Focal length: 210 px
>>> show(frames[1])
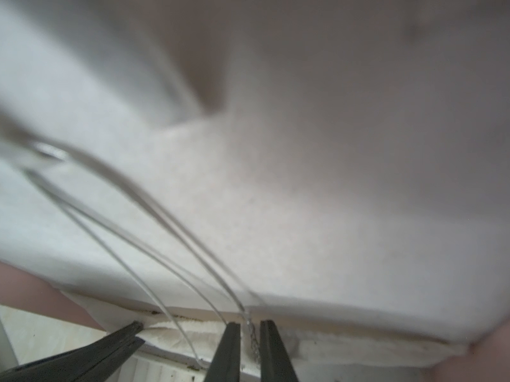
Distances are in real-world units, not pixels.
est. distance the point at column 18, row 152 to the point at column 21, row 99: 1.3cm.
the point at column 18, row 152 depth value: 4.5cm.
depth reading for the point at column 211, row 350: 11.5cm.
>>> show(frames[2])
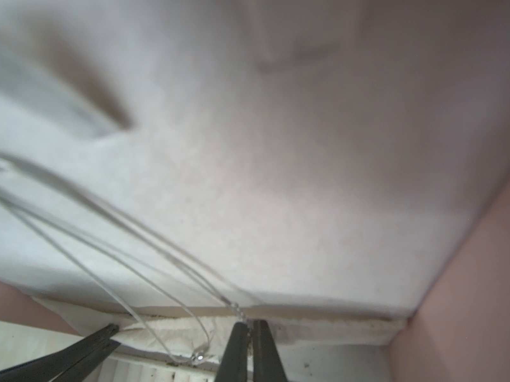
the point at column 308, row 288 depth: 8.4cm.
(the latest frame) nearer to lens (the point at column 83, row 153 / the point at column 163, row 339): The point at column 83, row 153.
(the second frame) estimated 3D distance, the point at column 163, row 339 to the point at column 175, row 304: 2.8cm.
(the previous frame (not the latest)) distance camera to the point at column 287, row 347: 9.9cm.
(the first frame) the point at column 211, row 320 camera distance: 11.7cm.
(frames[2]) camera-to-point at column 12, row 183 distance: 5.1cm.
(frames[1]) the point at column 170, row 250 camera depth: 7.4cm.
